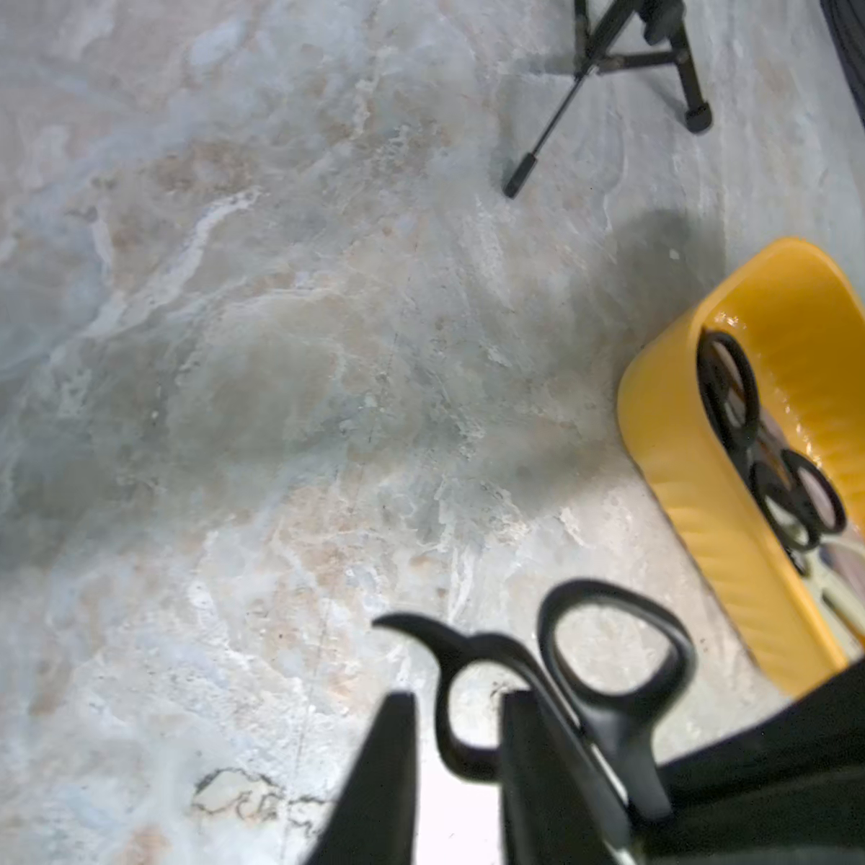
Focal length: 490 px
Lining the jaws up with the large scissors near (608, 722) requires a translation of 3.2 centimeters right and 0.9 centimeters down.
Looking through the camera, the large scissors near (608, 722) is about 10.3 centimeters away.
